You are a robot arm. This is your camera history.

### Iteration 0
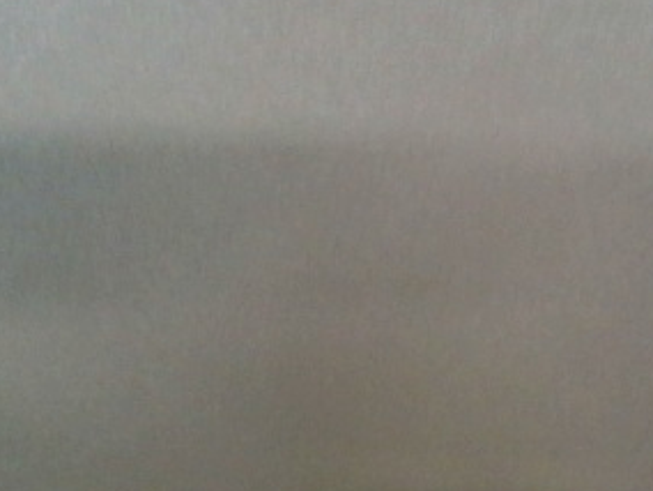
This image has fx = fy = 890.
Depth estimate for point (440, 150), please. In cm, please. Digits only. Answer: 14.9
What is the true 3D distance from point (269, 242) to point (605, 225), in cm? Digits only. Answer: 5.8
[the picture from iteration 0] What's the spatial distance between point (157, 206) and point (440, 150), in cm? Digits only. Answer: 5.0

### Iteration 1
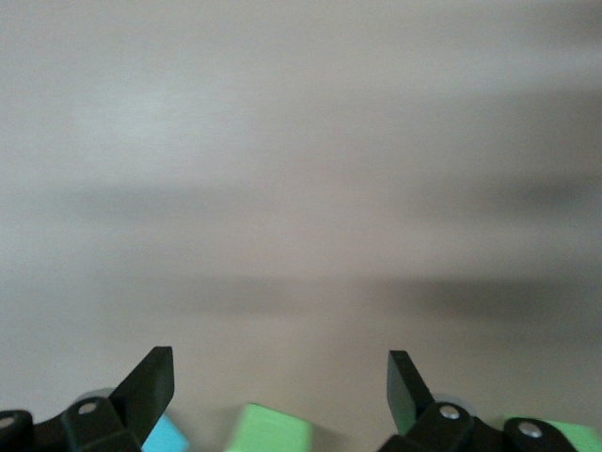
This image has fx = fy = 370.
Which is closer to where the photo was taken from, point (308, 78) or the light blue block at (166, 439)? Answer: point (308, 78)

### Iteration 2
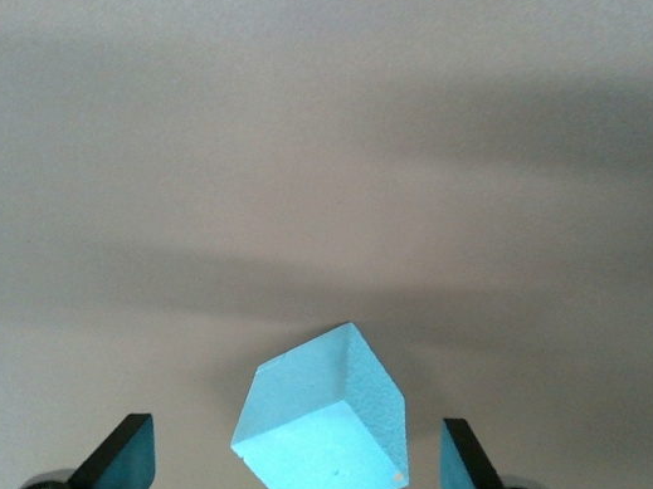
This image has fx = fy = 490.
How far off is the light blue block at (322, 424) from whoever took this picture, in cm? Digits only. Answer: 19.9
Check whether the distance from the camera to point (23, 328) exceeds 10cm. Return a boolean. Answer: true
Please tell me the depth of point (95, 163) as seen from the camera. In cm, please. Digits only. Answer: 23.0
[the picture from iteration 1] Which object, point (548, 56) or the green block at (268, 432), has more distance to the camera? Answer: green block at (268, 432)
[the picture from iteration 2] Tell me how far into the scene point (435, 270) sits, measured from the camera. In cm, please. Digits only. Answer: 23.6
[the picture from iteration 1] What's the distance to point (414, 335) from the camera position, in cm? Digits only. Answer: 30.7
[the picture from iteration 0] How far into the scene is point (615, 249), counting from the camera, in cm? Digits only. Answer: 14.4
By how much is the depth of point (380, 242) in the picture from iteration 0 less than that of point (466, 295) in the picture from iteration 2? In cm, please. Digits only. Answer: 8.6
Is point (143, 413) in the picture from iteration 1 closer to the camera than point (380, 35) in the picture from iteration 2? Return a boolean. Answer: true
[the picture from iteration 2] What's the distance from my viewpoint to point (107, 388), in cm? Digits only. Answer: 28.7
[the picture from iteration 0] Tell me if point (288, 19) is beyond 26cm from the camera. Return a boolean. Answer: false
